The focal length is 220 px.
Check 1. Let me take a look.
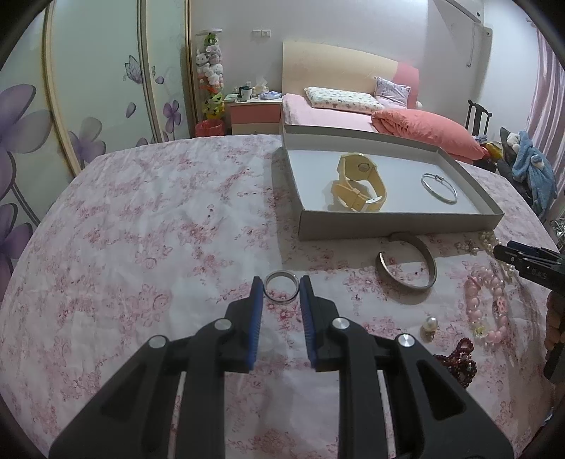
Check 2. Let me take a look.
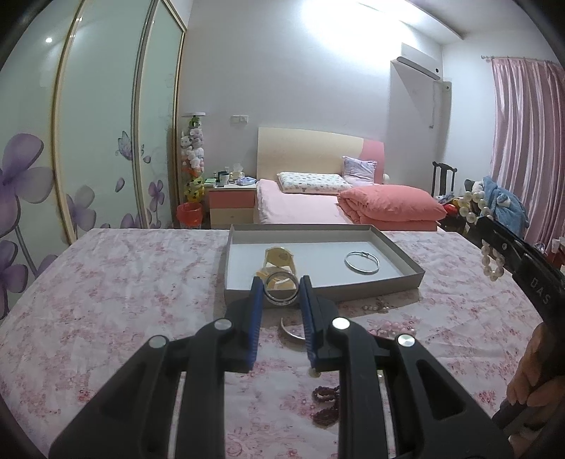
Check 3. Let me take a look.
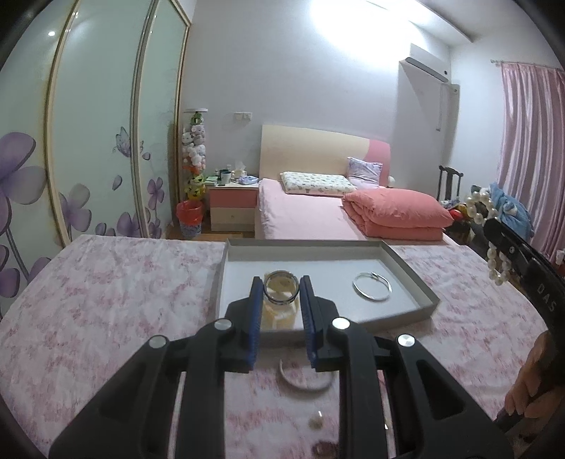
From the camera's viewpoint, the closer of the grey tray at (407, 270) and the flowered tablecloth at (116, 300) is the flowered tablecloth.
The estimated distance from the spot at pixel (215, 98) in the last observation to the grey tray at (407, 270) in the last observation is 85.6 inches.
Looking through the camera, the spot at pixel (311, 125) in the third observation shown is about 79.8 inches away.
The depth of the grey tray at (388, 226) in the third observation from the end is 7.3 inches.
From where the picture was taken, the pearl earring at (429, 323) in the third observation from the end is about 5.0 inches away.
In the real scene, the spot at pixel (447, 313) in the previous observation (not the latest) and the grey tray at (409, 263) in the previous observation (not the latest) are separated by 4.8 inches, point to point.
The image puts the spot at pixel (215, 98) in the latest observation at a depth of 70.2 inches.
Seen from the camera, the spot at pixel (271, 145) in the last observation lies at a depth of 79.3 inches.
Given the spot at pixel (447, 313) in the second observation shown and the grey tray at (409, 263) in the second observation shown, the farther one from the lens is the grey tray at (409, 263) in the second observation shown.
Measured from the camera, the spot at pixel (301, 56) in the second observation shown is 69.0 inches away.
